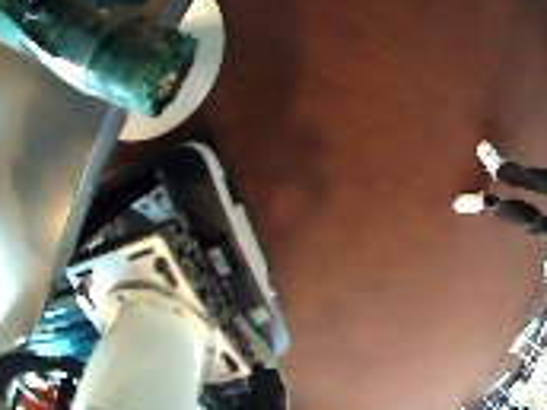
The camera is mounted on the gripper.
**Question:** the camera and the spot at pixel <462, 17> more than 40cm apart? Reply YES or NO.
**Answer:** YES

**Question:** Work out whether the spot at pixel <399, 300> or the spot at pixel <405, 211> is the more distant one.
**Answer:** the spot at pixel <399, 300>

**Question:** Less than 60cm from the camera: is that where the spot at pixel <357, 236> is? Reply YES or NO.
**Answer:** NO

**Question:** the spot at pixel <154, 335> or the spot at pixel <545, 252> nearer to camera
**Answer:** the spot at pixel <154, 335>

